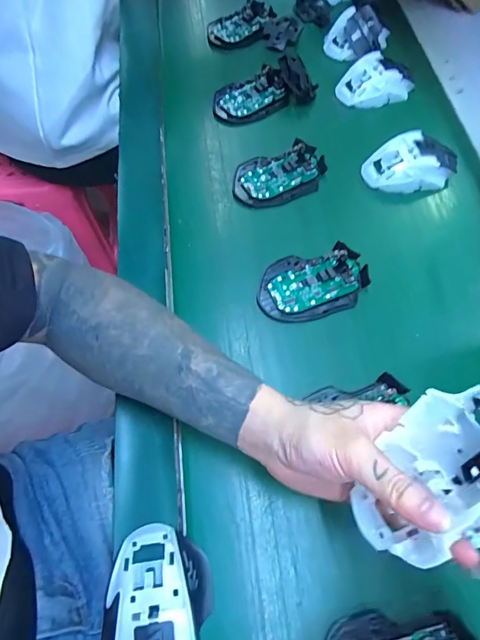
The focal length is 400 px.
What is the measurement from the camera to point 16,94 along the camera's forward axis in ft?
2.061

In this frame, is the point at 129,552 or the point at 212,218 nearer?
the point at 129,552

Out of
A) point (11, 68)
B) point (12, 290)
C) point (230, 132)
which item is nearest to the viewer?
point (12, 290)

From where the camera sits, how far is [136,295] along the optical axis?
334 mm

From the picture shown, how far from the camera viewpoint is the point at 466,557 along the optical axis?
225mm

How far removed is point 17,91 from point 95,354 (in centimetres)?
53.5

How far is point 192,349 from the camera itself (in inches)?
12.20

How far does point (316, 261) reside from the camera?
0.425 m

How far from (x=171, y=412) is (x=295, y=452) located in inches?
4.27

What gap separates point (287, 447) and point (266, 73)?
505 millimetres

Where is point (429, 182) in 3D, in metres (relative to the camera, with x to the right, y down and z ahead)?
(0.228, -0.165, 0.486)

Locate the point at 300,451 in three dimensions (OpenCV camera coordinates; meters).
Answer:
(0.038, 0.082, 0.253)

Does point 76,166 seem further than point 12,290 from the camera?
Yes

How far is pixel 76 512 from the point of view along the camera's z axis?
0.443 m

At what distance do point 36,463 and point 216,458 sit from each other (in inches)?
9.76

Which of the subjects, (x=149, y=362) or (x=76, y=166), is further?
(x=76, y=166)

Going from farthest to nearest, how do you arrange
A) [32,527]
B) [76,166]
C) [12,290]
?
[76,166], [32,527], [12,290]

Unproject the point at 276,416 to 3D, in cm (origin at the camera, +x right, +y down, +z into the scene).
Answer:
(2.4, 6.5, 27.1)

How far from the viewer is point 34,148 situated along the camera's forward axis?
0.700 metres

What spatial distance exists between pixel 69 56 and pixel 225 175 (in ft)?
1.123

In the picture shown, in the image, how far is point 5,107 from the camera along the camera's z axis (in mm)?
657

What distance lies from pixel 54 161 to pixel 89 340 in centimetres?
54.4

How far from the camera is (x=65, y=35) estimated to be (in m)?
0.580
